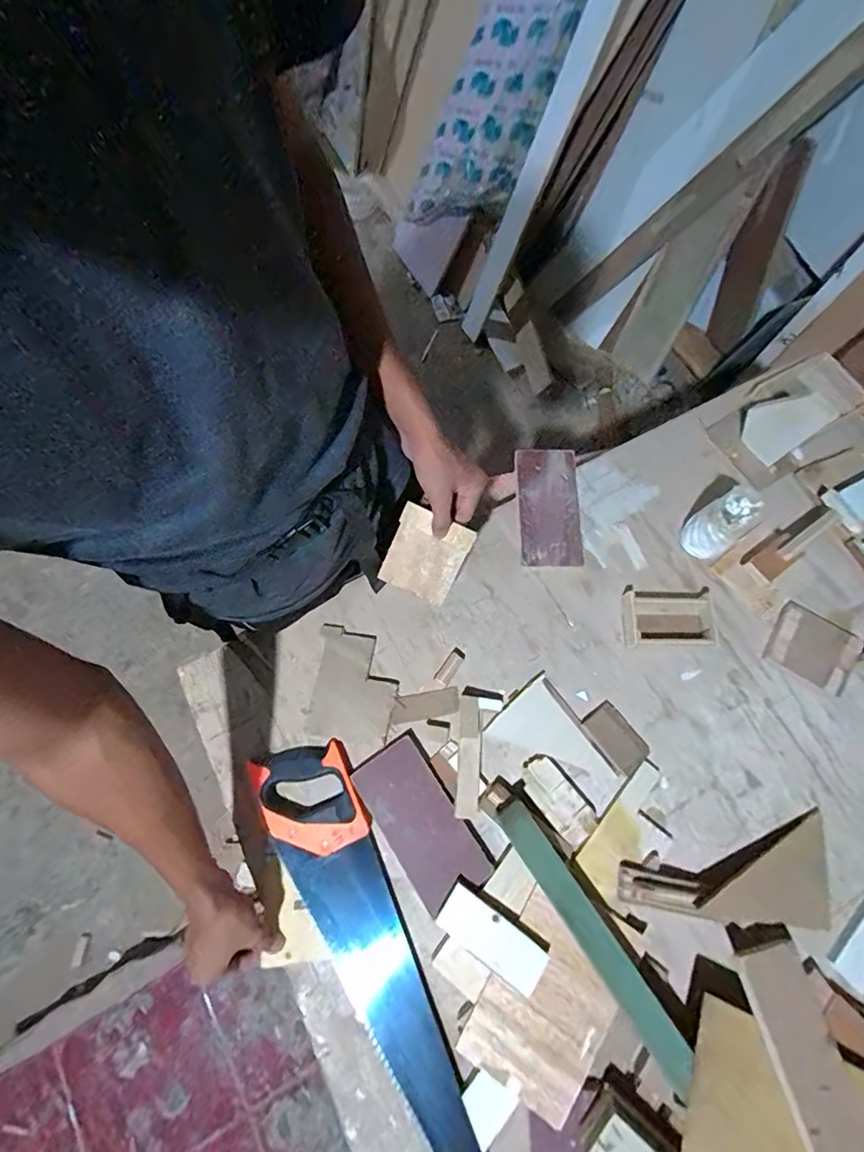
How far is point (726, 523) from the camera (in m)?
0.669
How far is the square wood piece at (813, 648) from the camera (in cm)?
68.6
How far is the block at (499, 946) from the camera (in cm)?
57.1
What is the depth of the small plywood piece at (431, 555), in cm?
59.9
